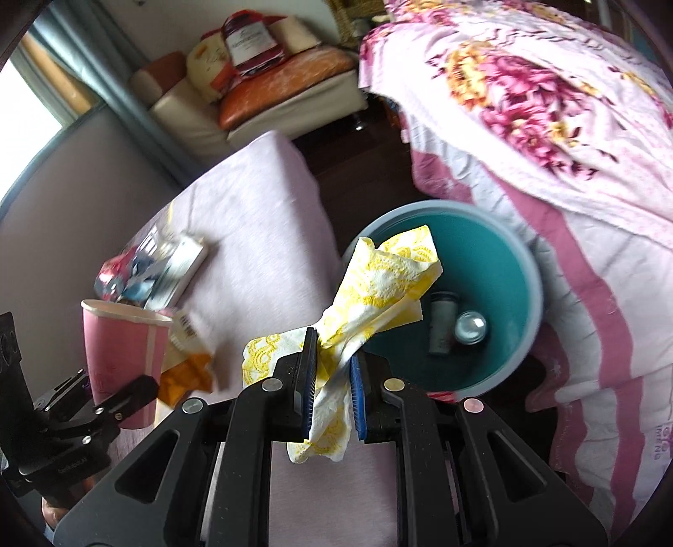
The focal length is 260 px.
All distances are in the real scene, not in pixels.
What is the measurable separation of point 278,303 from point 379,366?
170 mm

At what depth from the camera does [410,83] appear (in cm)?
38.1

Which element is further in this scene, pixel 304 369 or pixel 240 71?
pixel 240 71

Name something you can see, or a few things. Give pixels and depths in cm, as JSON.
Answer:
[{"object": "crumpled yellow-patterned napkin", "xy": [378, 286], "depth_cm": 9.5}, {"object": "table", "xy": [261, 202], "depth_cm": 33.1}, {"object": "teal bin", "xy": [496, 261], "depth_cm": 28.9}]

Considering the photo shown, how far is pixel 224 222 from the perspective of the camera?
34.5 cm

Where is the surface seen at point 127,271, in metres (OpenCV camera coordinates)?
(-0.289, 0.000, 0.281)

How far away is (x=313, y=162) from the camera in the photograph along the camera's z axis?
46.17 inches

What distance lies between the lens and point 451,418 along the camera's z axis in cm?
6.6

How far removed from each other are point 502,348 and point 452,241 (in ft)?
0.536

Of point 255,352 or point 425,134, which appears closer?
point 255,352

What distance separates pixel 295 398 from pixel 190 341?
0.193 meters

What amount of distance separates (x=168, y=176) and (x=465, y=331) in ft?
4.287

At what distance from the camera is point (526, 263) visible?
22.4 centimetres

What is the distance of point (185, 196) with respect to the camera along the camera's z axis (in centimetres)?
44.3

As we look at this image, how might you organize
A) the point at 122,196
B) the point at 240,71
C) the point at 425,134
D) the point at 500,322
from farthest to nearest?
the point at 240,71, the point at 122,196, the point at 425,134, the point at 500,322

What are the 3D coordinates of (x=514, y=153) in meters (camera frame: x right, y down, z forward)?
(0.227, -0.147, 0.239)

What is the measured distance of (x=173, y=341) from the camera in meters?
0.200

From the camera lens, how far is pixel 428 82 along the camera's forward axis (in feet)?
1.080
